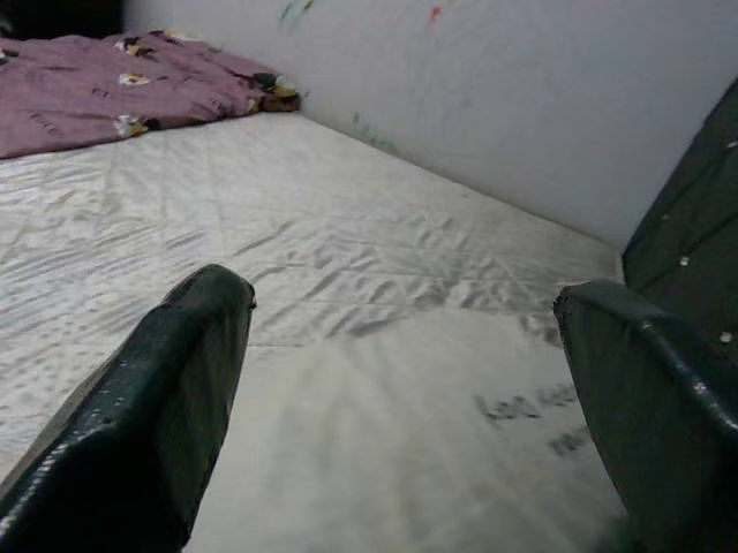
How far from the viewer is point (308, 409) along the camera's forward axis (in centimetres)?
34.3

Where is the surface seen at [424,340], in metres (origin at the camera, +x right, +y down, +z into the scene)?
(0.054, 0.068, 0.457)

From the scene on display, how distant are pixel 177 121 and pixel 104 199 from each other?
430 mm

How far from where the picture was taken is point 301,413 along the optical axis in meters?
0.339

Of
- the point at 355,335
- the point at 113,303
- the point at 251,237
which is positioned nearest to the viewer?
the point at 355,335

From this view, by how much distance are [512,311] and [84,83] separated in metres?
1.164

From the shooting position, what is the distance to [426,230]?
1.036 m

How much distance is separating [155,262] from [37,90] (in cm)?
69.4

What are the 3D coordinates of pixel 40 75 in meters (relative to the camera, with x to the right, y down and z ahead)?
(-0.800, -0.476, 1.153)

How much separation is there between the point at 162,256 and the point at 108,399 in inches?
28.42

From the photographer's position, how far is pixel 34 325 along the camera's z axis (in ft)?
1.800

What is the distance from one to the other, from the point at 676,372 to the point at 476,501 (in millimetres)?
285

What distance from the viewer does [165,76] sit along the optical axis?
4.455 feet

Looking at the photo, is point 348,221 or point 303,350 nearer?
point 303,350

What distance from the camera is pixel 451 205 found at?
1.197 m

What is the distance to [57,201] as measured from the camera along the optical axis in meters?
0.772

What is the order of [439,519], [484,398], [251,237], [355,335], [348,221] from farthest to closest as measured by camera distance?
[348,221]
[251,237]
[355,335]
[484,398]
[439,519]

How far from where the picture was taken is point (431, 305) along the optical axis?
80.2cm

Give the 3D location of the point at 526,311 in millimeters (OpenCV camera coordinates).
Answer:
(288, 76, 861)

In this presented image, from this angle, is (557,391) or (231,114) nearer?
(557,391)

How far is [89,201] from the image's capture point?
0.796 metres

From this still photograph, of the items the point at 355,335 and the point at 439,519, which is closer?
the point at 439,519

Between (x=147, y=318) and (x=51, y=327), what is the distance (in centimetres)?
59.0
